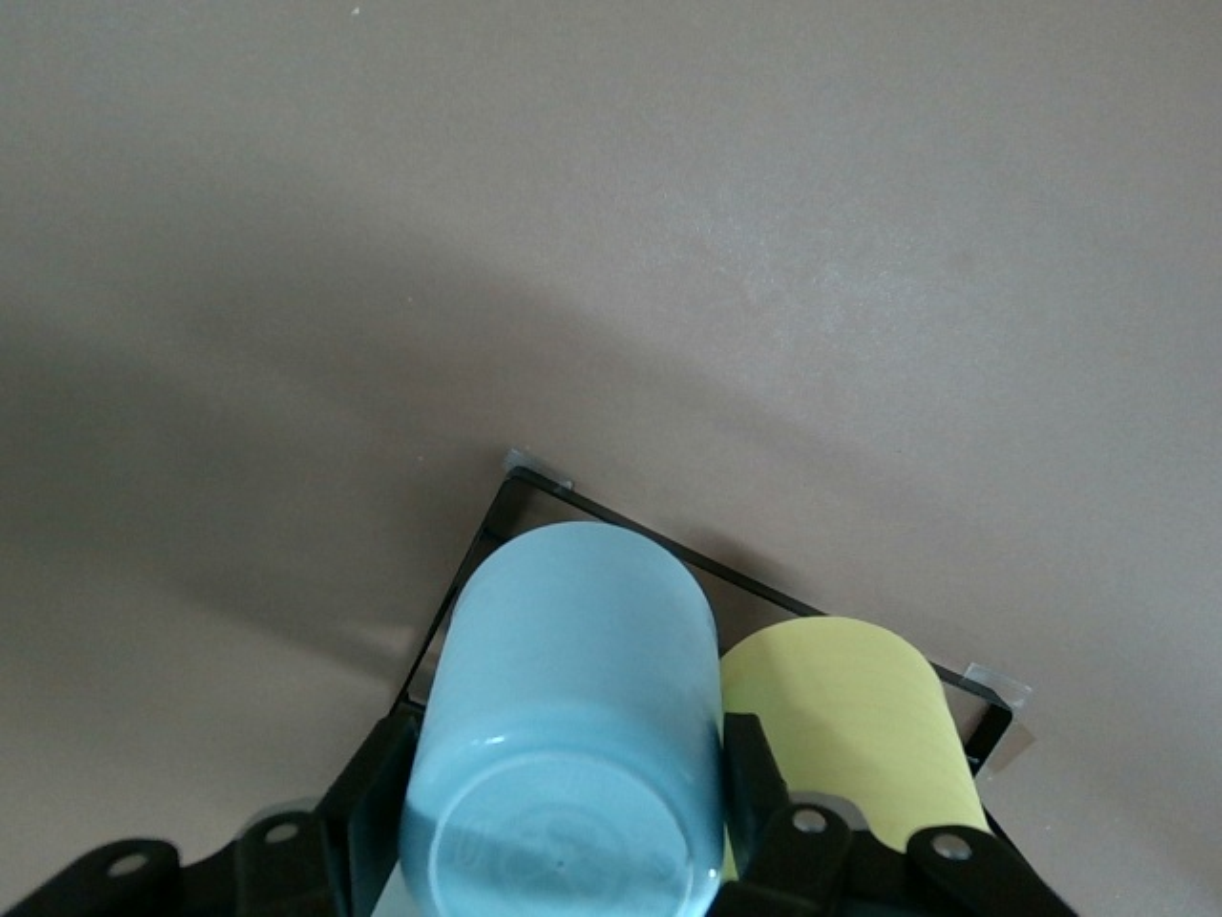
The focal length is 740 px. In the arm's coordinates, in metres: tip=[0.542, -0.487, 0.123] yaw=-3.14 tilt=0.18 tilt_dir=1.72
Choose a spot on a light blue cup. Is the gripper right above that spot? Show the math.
Light blue cup: pixel (575, 747)
Spot straight below the gripper: (570, 746)
Offset right in the picture ≈ 0.002 m
Offset up in the picture ≈ 0.025 m
Picture right, in the arm's axes = (cos(yaw), sin(yaw)) = (cos(-3.14), sin(-3.14)) = (-1.000, -0.002)
Picture up, in the arm's axes = (-sin(yaw), cos(yaw)) = (0.002, -1.000)
Move = offset right * picture right + offset up * picture up = 0.002 * (-1.000, -0.002) + 0.025 * (0.002, -1.000) = (-0.002, -0.025) m
Goal = tip + move = (0.542, -0.487) + (-0.002, -0.025) = (0.540, -0.512) m
Distance to move = sqrt((-0.002)^2 + (-0.025)^2) = 0.025 m
Lined up (within 0.02 m)? 0.025 >= 0.02, so no
